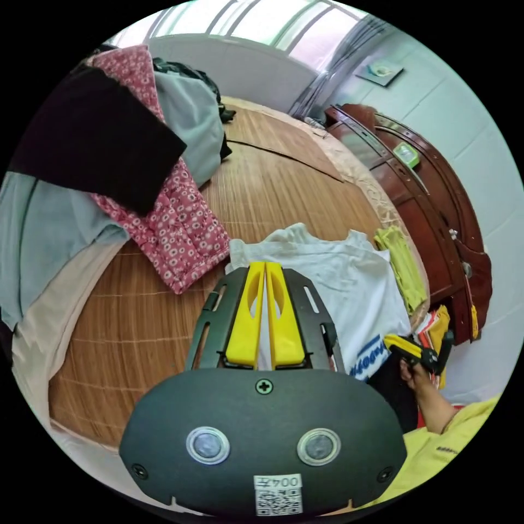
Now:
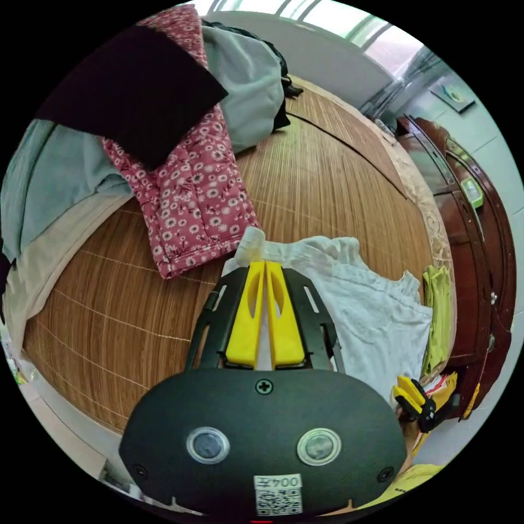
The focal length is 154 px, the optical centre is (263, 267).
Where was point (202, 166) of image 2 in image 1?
[183, 208]
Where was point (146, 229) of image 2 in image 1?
[149, 263]
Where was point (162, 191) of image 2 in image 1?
[158, 231]
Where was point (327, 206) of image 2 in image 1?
[275, 212]
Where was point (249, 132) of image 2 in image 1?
[204, 170]
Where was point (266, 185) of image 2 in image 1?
[226, 209]
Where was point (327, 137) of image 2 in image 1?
[264, 153]
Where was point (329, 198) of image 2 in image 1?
[275, 205]
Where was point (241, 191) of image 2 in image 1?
[213, 219]
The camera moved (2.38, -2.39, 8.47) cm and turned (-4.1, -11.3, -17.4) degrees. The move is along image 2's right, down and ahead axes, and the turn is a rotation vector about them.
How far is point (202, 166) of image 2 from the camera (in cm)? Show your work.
Match in image 1: (183, 208)
Lens distortion: too large to triangulate
Estimated depth ≈ 15.8 cm
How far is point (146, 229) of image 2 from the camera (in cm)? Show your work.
Match in image 1: (149, 263)
Lens distortion: too large to triangulate
Estimated depth ≈ 18.0 cm
